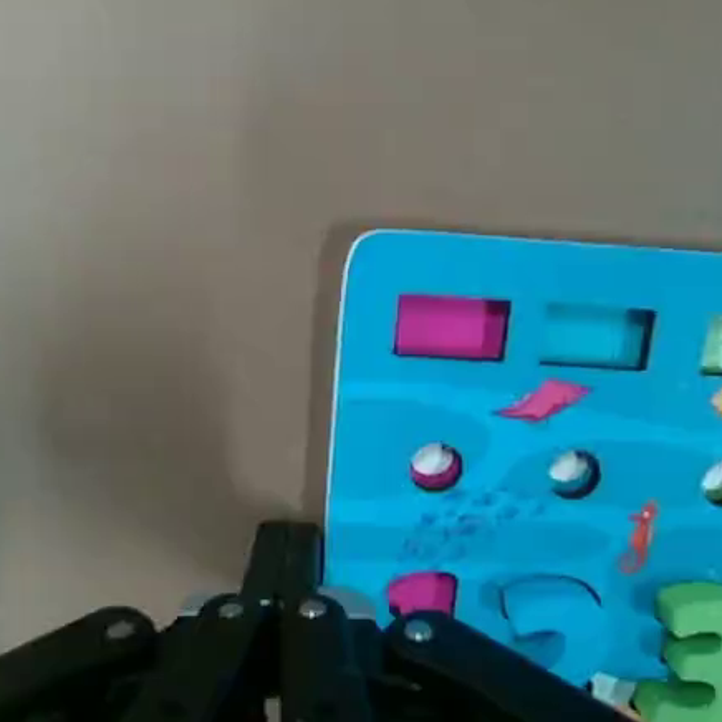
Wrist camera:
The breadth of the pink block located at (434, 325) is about 13 millimeters.
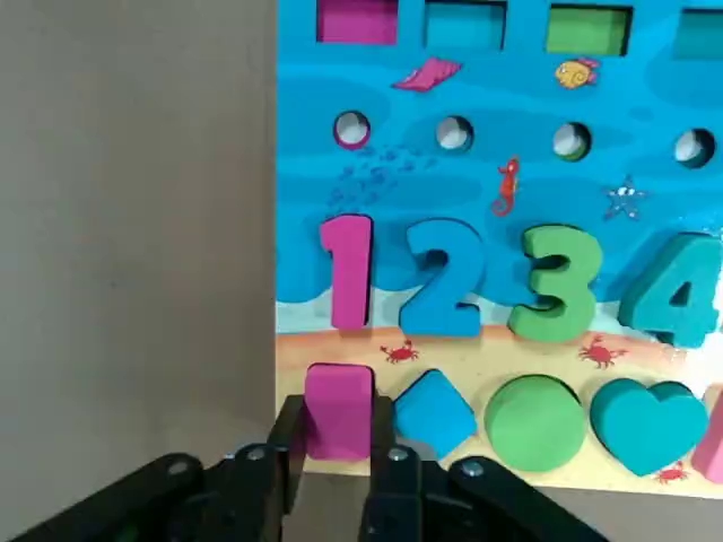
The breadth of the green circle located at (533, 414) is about 32 millimeters.
